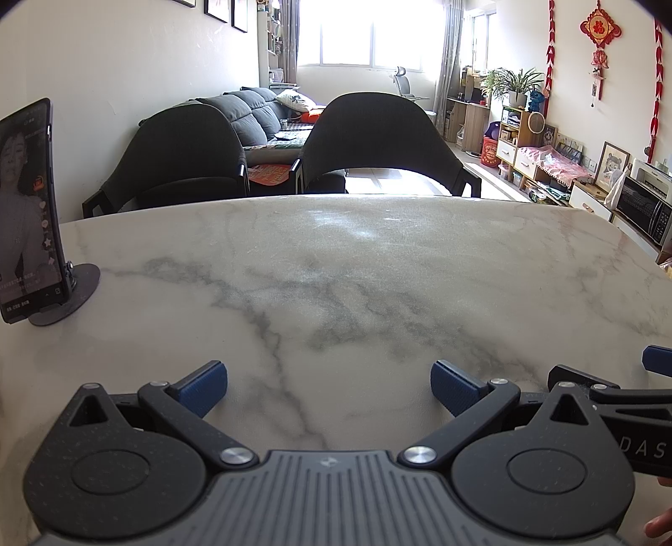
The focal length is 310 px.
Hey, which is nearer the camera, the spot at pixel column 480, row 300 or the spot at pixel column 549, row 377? the spot at pixel column 549, row 377
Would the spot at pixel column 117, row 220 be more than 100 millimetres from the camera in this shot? yep
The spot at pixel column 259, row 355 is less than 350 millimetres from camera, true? yep
